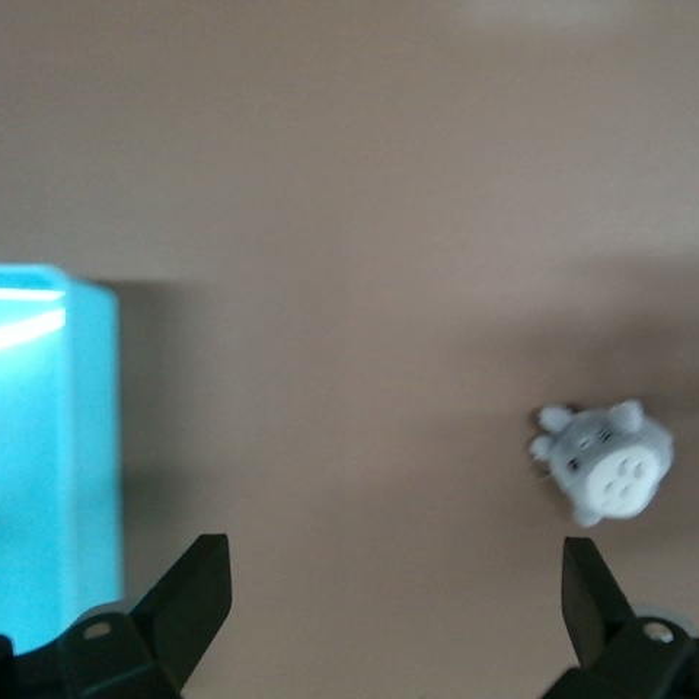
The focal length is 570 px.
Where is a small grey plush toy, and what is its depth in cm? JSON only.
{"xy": [609, 459], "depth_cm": 42.6}
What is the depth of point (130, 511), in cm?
44.0
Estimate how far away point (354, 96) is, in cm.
44.8
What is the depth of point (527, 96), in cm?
47.0
